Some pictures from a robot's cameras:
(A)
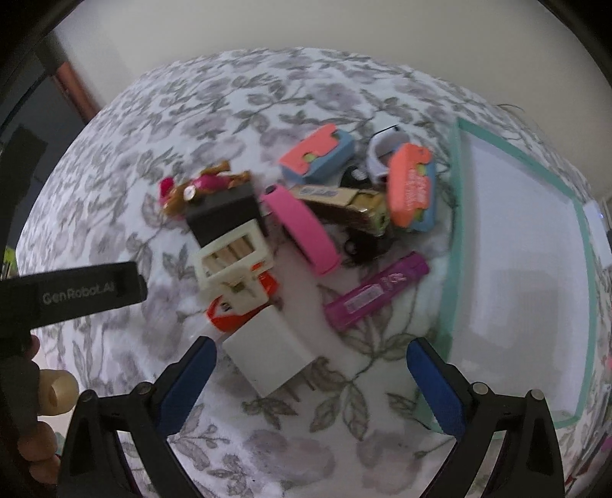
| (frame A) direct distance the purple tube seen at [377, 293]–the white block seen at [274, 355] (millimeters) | 77 |
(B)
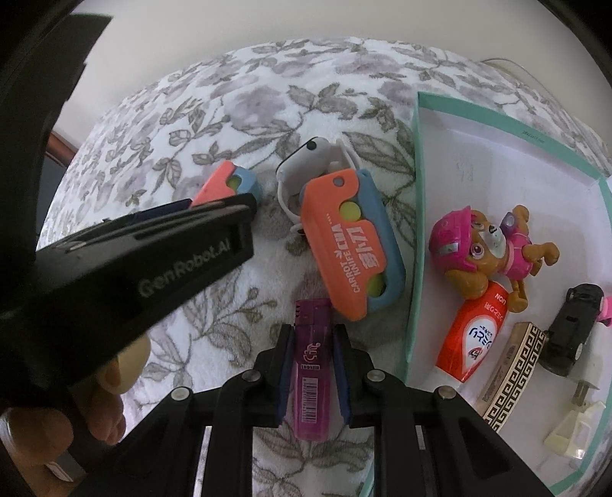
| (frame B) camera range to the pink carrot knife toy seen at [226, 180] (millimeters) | 145 |
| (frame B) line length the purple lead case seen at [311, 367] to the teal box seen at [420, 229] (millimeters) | 86 |
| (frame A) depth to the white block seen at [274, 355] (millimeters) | 129 |
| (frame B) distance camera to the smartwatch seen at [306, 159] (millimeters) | 124 |
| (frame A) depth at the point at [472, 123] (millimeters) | 179 |
